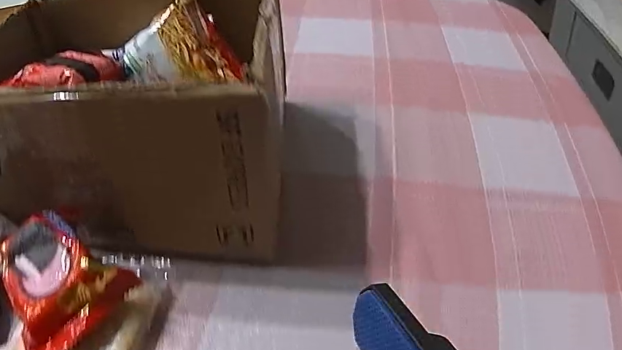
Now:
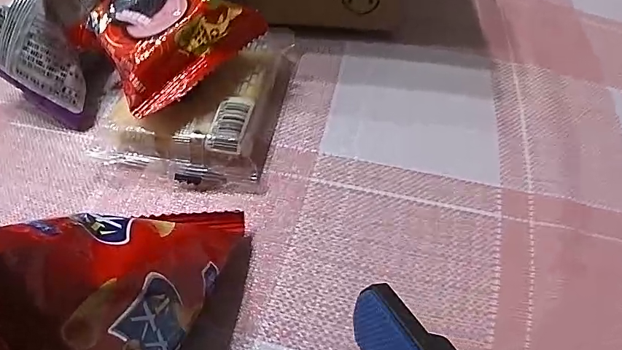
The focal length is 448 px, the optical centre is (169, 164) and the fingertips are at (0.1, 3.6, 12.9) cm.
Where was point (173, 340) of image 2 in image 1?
out of view
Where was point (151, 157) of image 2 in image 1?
out of view
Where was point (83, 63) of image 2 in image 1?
out of view
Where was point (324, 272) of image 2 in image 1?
out of view
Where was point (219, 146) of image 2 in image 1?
out of view
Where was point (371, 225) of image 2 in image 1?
out of view
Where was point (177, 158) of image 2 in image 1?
out of view
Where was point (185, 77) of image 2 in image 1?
[68, 331]
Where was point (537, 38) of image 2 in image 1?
[427, 241]
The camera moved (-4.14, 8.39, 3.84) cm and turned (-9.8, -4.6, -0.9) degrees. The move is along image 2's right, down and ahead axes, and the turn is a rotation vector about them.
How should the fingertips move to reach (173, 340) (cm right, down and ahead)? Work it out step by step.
Same point in image 1: out of view, so can't triangulate
Depth by eye: about 12.3 cm
Right of the camera: about 0.1 cm
Down from the camera: about 5.1 cm
Offset = (right, down, depth) - fingertips = (0.1, 5.1, 12.3) - (0.1, 3.6, 12.9) = (0.0, 1.5, -0.6) cm
Would the fingertips close on that exact spot? maybe
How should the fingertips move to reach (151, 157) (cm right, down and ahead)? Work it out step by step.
Same point in image 1: out of view, so can't triangulate
Depth by eye: about 19.8 cm
Right of the camera = (x - centre x) * depth / focal length = (151 - 169) * 19.8 / 448 = -0.8 cm
Down from the camera = (y - centre y) * depth / focal length = (157 - 164) * 19.8 / 448 = -0.3 cm
Offset = (right, down, depth) - fingertips = (-0.8, -0.3, 19.8) - (0.1, 3.6, 12.9) = (-0.9, -3.9, 6.9) cm
Would the fingertips close on that exact spot? no
